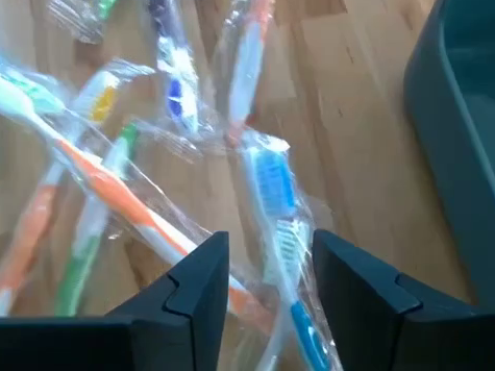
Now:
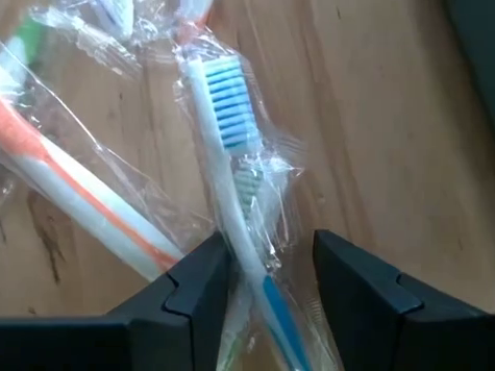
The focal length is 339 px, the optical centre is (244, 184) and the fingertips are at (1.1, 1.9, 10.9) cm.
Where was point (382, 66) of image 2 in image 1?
[373, 153]
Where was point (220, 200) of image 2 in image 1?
[268, 253]
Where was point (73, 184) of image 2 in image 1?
[169, 240]
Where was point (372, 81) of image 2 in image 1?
[365, 164]
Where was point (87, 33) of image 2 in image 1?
[166, 134]
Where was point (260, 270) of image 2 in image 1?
[293, 295]
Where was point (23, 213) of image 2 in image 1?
[124, 254]
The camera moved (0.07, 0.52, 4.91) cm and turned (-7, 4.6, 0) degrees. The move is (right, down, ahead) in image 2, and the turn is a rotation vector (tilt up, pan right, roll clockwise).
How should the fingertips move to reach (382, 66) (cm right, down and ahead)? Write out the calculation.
In image 1: (373, 153)
Lens distortion: small
With the camera's turn undone = (373, 153) rotated by (7, -4.6, 0) degrees = (345, 112)
Parallax in y = 112 - 66 = 46 px
Pixels from centre = 112 - 184 = -72 px
Depth = (focal length * move down - pixels from centre * move ahead) / parallax = (339 * 0.52 - (-72) * 4.91) / 46 = (176.28 - (-353.52)) / 46 = 529.8 / 46 = 11.5 cm
Right of the camera = (x - centre x) * depth / focal length = (382 - 244) * 11.5 / 339 = 4.7 cm
Down from the camera = (y - centre y) * depth / focal length = (66 - 184) * 11.5 / 339 = -4.0 cm
Offset = (right, down, depth) - fingertips = (4.7, -4.0, 11.5) - (1.1, 1.9, 10.9) = (3.6, -5.9, 0.6) cm
Would closing now pinch that exact spot? no
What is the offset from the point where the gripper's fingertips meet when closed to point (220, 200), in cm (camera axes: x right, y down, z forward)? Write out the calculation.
In image 1: (268, 253)
Lens distortion: too large to triangulate
Depth: about 10.3 cm
Right of the camera = (x - centre x) * depth / focal length = (220 - 244) * 10.3 / 339 = -0.7 cm
Down from the camera = (y - centre y) * depth / focal length = (200 - 184) * 10.3 / 339 = 0.5 cm
Offset = (right, down, depth) - fingertips = (-0.7, 0.5, 10.3) - (1.1, 1.9, 10.9) = (-1.8, -1.4, -0.6) cm
Would closing now pinch that exact spot? maybe
